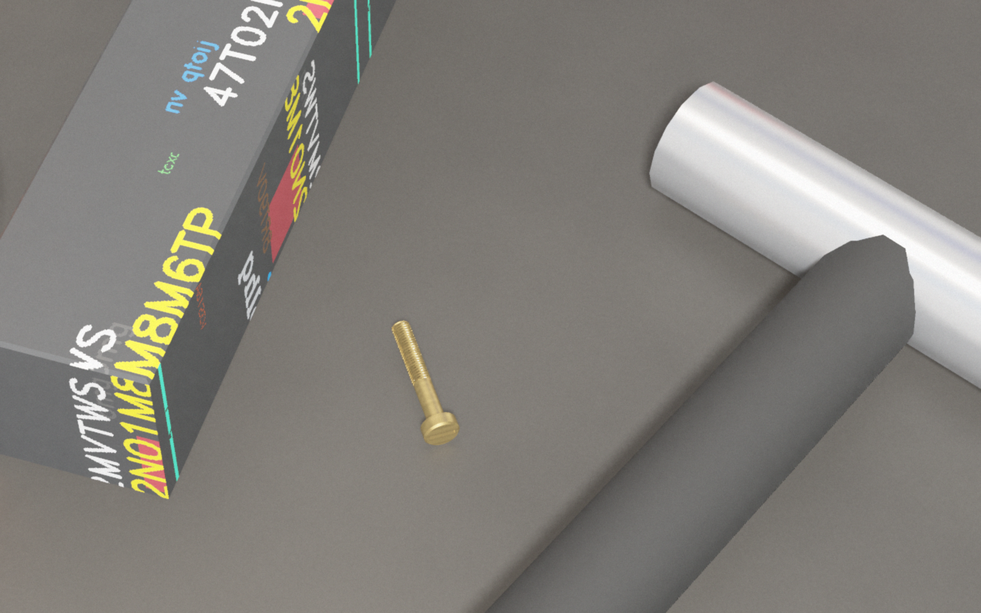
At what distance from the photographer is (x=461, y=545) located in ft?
1.52

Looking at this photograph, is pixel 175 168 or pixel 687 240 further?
pixel 687 240

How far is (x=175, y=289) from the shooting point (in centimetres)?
44.9

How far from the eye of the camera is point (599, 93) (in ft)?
1.76

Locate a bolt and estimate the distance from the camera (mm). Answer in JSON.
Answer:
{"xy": [434, 413], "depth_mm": 475}

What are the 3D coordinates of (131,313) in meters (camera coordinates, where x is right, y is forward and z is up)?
(-0.068, 0.445, -0.001)

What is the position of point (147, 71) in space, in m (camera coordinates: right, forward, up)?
(-0.071, 0.484, 0.048)

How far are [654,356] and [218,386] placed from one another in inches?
3.58

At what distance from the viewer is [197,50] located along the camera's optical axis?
488 millimetres

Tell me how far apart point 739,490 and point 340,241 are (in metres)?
0.11

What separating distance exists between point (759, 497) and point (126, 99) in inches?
5.94

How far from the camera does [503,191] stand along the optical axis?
20.40 inches

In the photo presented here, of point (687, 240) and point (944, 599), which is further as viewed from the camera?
point (687, 240)

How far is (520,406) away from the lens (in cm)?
48.3

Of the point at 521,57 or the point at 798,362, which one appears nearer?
the point at 798,362

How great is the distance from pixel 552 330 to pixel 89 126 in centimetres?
10.5

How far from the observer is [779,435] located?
453 millimetres

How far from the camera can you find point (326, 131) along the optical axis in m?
0.52
